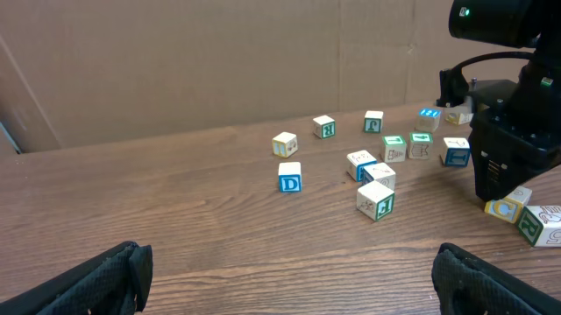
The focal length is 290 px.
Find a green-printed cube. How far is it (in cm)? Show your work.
Location: (539, 225)
Edge pixels: (538, 206), (538, 246)
Apparent span = 246 - 206 = 40 px
Real span ~ 3.9 cm
Distance = focal length * real span / apparent span = 290 * 3.9 / 40 = 28.3 cm
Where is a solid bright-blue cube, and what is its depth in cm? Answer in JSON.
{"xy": [430, 114], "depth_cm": 49.9}
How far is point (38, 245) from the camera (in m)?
0.360
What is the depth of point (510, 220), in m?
0.304
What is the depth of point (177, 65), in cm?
57.6
